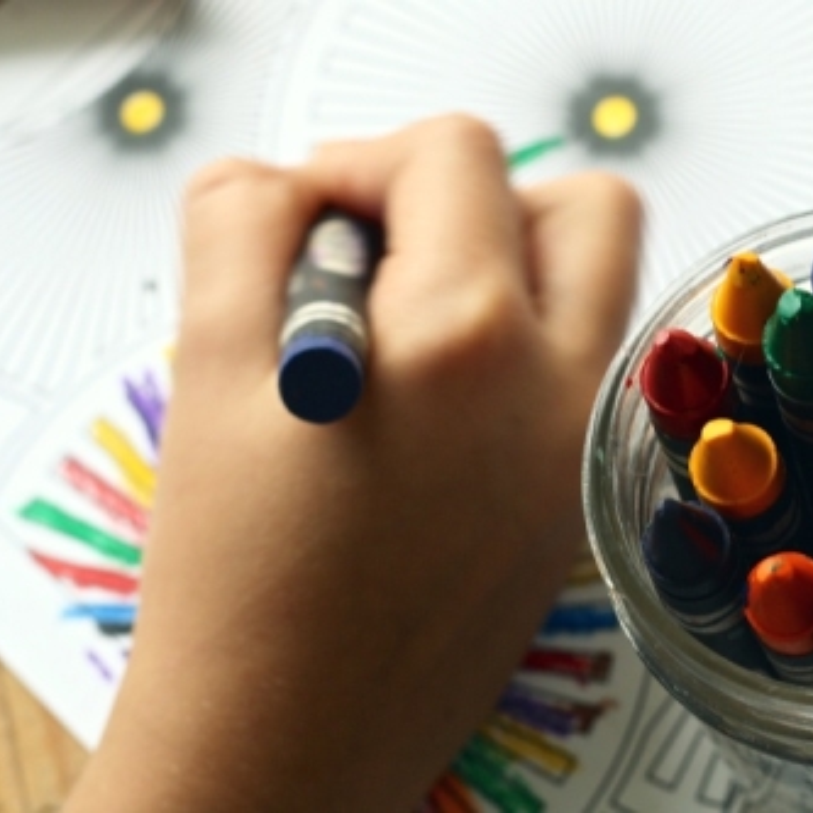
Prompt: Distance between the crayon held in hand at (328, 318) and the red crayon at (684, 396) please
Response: 7.0 centimetres

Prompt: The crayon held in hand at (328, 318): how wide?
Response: 1.0 centimetres

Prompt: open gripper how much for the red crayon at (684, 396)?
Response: 1.0 centimetres

